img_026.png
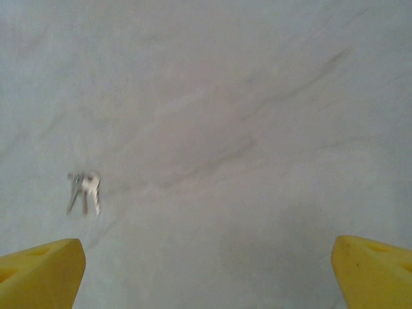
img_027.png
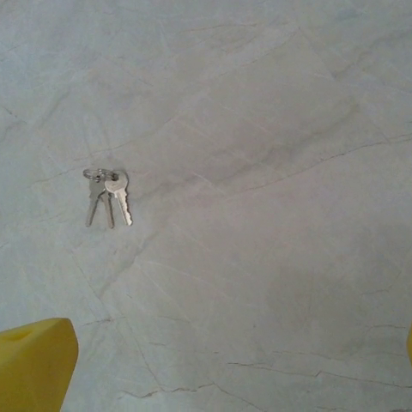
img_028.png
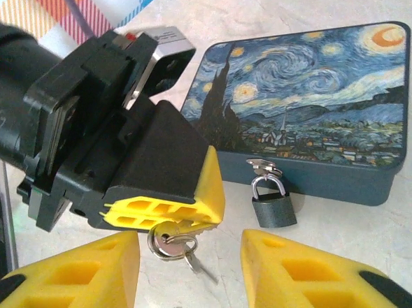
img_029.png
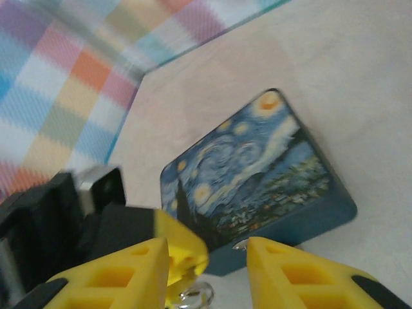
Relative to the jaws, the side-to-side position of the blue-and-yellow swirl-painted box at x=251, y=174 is 1.6 in to the right.
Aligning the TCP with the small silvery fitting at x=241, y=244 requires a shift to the right.
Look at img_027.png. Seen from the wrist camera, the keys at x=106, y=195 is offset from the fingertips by 3.6 in to the left.
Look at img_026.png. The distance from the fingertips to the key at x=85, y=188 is 7.7 in.
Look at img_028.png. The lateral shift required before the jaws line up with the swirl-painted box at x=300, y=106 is 3.4 in to the right.
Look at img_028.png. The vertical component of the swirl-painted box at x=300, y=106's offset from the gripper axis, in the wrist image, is 0.2 in up.
